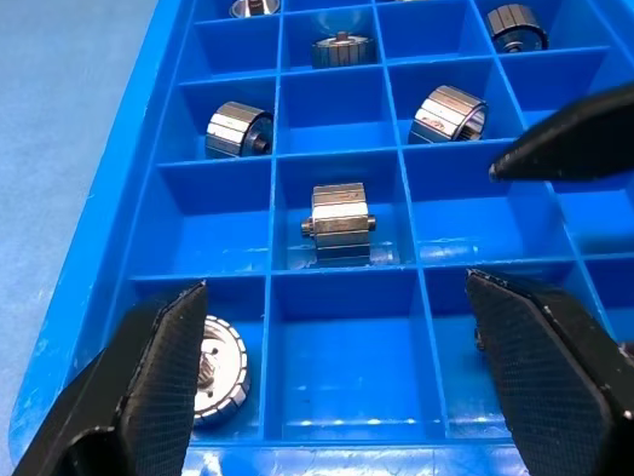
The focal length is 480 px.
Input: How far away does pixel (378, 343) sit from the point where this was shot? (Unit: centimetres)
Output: 19.6cm.
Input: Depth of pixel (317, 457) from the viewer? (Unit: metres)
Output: 0.117m.
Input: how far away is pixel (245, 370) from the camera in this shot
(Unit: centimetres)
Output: 17.3cm.
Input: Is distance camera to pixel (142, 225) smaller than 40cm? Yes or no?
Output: Yes.
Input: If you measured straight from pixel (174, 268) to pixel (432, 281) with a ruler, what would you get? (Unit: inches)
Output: 4.5in.
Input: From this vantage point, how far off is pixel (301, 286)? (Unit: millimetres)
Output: 182mm.
